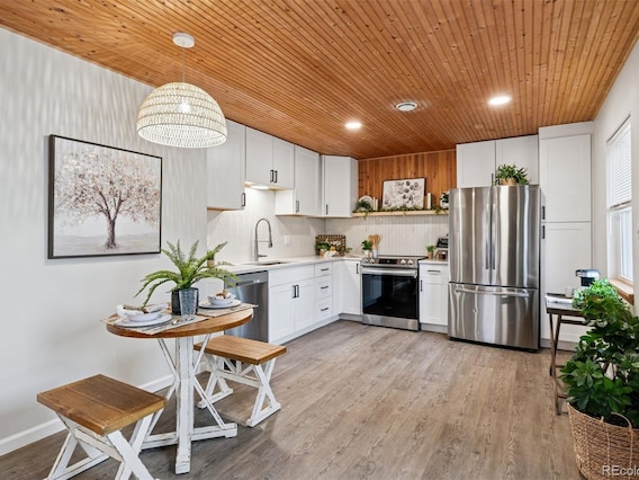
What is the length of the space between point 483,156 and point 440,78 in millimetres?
2161

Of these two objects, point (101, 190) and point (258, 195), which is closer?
point (101, 190)

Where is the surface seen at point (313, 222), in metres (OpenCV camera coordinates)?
(-0.10, -0.27, 5.97)

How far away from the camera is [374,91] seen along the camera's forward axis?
10.3 ft

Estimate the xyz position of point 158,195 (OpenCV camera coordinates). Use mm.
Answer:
(-1281, -352, 3035)

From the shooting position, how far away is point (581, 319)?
392 cm

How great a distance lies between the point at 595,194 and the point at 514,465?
2922 millimetres

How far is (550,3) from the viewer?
1.97m

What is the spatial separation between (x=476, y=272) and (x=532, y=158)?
1494mm

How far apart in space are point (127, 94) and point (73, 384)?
2.03 meters

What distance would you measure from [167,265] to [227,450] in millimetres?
1524

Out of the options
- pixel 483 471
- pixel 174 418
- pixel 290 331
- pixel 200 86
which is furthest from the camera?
pixel 290 331

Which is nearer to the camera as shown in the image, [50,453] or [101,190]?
[50,453]

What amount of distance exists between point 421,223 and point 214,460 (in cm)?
419

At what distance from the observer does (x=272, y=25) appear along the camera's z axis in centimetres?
216

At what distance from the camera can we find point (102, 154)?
2.65 meters

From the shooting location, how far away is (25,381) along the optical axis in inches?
89.5

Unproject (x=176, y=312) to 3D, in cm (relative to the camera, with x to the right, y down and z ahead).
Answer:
(-82, 42, 220)

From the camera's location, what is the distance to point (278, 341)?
14.0ft

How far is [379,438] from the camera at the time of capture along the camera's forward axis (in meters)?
2.36

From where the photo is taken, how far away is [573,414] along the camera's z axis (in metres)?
1.96

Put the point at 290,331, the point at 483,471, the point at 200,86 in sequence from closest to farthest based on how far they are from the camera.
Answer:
the point at 483,471 → the point at 200,86 → the point at 290,331
